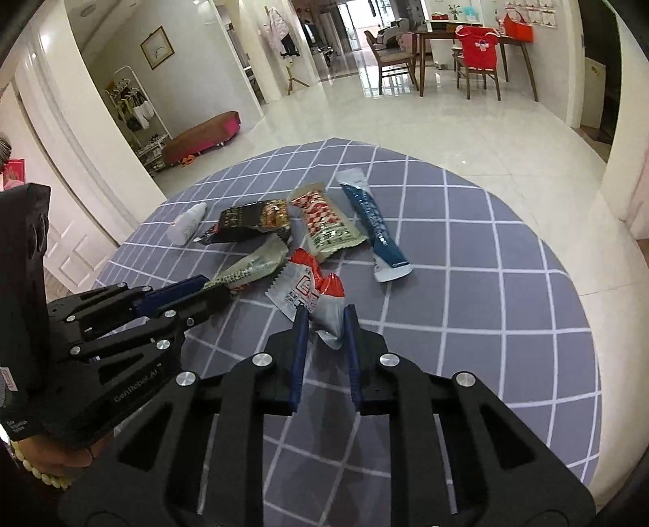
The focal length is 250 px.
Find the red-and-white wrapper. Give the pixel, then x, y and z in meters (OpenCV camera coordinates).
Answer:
(310, 288), at (-0.008, 0.021, 0.134)

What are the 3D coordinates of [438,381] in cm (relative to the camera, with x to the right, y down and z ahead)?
(3.7, 4.3, 6.9)

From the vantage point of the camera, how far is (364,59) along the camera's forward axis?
3527 millimetres

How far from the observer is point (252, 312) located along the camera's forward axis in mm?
143

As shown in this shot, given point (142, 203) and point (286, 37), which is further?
point (286, 37)

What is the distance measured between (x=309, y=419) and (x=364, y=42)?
553.5 centimetres

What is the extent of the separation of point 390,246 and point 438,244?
0.102ft

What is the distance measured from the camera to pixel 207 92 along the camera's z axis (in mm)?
2288

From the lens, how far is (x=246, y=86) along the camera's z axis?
2.49 meters

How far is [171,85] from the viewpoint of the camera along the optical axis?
2.15 metres

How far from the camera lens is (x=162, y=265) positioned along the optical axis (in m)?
0.21

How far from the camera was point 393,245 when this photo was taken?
0.14m

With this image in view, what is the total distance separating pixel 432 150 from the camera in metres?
1.37

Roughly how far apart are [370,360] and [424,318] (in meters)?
0.05

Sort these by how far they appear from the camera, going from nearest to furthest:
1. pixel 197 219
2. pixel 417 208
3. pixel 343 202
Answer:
pixel 417 208 < pixel 343 202 < pixel 197 219

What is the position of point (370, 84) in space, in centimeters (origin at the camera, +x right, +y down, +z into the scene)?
(57.7, -212.0, 266.4)

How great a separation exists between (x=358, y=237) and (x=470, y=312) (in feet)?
0.26

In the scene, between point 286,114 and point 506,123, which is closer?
point 506,123
